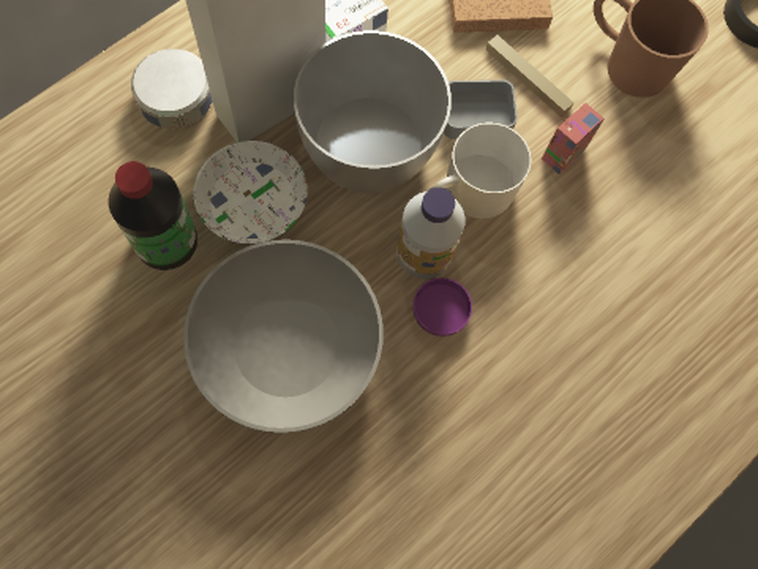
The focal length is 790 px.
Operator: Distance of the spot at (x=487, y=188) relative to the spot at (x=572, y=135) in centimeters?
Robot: about 10.4 cm
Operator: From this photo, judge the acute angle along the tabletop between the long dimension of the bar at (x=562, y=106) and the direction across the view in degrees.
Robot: about 47 degrees
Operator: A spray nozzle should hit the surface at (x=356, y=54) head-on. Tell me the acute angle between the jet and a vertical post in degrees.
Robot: about 84 degrees
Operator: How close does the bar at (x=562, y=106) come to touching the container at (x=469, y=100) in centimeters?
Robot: about 2.6 cm
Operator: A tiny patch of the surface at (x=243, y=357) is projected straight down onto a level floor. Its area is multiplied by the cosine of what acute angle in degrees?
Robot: about 1 degree
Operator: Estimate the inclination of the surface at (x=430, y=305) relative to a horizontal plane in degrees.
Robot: about 0 degrees
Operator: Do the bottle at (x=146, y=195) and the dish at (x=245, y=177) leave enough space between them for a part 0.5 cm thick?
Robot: yes
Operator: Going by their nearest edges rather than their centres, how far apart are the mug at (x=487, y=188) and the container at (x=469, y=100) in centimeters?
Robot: about 2.0 cm
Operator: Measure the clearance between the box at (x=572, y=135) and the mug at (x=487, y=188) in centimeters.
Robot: about 3.7 cm
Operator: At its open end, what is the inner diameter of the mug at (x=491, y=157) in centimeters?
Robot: about 7.7 cm
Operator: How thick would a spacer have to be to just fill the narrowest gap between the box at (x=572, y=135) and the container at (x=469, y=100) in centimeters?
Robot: about 4.3 cm
